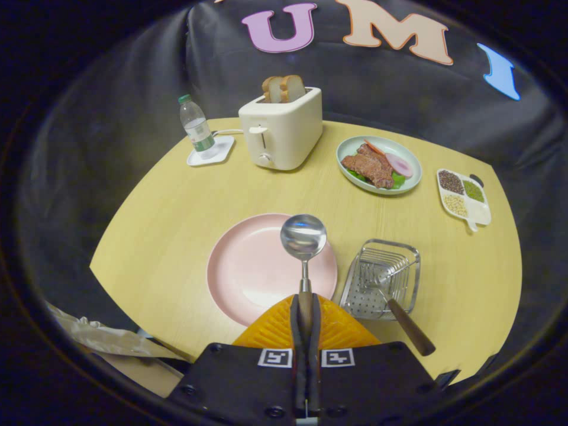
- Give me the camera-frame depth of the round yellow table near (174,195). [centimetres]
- It's roughly 45.8 cm from the lens.
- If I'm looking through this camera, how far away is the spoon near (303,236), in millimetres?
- Roughly 157 mm.
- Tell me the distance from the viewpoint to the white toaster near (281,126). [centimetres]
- Maybe 32.2 cm.
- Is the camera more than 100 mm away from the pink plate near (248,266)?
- yes
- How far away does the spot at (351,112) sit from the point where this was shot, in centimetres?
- The camera is 56.7 cm from the spot at (351,112).
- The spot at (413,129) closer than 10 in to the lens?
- no
